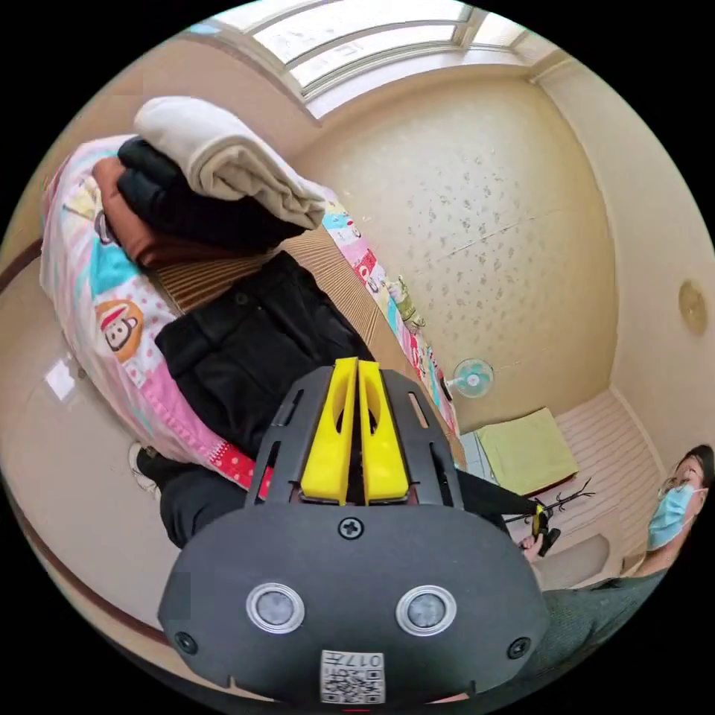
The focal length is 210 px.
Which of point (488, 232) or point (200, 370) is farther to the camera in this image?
point (488, 232)

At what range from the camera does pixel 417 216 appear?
51.21 inches

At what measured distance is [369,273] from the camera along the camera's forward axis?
3.789 feet

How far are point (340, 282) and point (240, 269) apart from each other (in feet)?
1.423

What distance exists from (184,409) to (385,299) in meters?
1.192

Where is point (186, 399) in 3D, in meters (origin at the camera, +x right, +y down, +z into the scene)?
(-0.195, 0.038, 0.184)

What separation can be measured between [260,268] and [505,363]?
220.4 cm

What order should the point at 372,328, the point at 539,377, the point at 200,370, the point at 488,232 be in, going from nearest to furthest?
1. the point at 200,370
2. the point at 372,328
3. the point at 488,232
4. the point at 539,377

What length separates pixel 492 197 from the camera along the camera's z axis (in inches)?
43.11

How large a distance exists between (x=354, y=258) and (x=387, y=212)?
675mm

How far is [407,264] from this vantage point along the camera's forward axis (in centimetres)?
151.5

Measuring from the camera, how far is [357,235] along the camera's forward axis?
1325mm

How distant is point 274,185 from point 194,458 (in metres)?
0.373

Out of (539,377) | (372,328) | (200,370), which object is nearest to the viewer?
(200,370)

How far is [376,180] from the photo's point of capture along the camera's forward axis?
1.188 metres

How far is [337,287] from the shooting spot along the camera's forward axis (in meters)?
0.677

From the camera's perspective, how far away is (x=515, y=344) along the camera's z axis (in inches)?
66.75

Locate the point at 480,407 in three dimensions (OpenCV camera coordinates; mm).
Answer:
(1365, 491, 2158)

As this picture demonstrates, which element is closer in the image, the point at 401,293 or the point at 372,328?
the point at 372,328

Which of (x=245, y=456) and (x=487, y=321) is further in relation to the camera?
(x=487, y=321)

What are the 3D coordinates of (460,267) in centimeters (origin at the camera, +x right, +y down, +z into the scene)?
(78.9, -77.6, 145.0)

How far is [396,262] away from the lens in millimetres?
1518

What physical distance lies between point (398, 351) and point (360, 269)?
1.560ft
